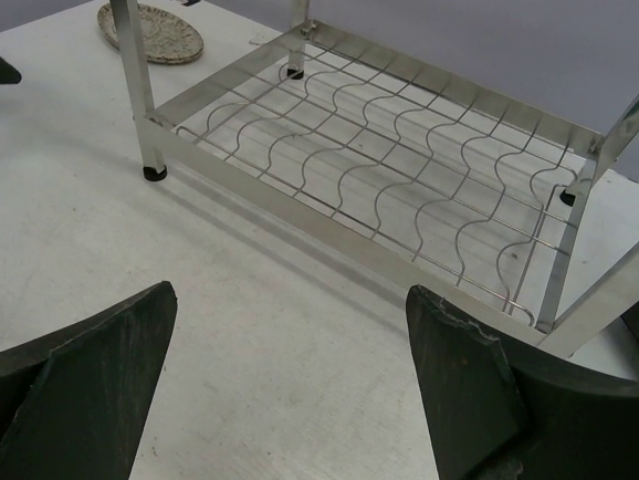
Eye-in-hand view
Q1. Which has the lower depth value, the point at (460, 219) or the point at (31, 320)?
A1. point at (31, 320)

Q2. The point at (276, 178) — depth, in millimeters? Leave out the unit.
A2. 452

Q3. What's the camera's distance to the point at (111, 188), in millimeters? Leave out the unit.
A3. 418

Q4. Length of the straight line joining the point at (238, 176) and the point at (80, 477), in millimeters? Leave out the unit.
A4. 291

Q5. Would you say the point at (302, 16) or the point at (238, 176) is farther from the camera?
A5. point at (302, 16)

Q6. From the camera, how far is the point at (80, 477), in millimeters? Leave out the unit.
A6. 87

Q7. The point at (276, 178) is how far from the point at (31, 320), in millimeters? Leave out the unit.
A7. 252

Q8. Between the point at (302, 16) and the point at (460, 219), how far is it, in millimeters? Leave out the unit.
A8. 311

